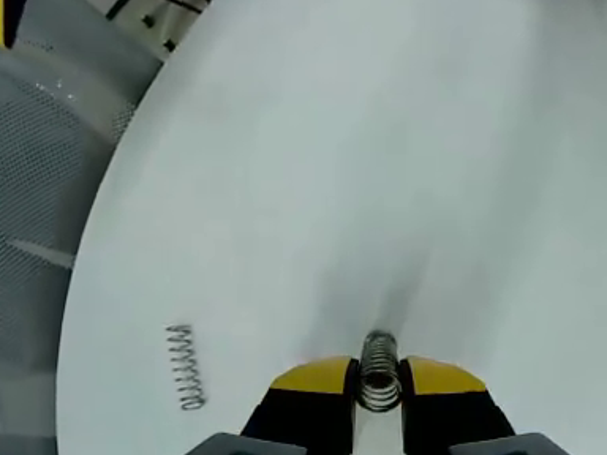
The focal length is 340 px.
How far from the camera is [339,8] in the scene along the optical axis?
0.214 metres

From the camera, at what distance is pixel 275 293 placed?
0.182m

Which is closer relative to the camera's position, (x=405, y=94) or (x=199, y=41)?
(x=405, y=94)

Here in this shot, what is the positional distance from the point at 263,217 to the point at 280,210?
0.036 feet

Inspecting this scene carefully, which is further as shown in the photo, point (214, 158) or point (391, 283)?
point (214, 158)

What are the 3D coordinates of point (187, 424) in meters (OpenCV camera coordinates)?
(-0.081, 0.124, 0.179)

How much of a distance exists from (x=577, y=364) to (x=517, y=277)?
70 millimetres

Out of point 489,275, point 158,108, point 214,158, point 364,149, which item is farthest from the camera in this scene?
point 158,108

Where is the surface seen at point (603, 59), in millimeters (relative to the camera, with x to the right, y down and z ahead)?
(229, -137, 159)

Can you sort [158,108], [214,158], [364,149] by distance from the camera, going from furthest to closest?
[158,108] → [214,158] → [364,149]

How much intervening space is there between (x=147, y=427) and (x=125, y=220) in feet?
0.473

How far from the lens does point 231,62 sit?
223 millimetres

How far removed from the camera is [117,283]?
0.208 meters

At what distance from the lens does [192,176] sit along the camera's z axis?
8.23 inches

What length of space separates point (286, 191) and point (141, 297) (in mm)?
120

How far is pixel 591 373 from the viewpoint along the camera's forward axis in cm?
12.9

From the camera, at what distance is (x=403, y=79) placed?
0.624 feet

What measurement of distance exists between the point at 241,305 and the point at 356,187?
0.093m

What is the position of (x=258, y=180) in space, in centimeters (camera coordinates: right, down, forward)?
(-2.7, -2.7, 19.7)

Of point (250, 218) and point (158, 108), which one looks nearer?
point (250, 218)

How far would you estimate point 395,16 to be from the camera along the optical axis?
202 mm

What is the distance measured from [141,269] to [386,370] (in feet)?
0.560

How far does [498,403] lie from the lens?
14.2cm
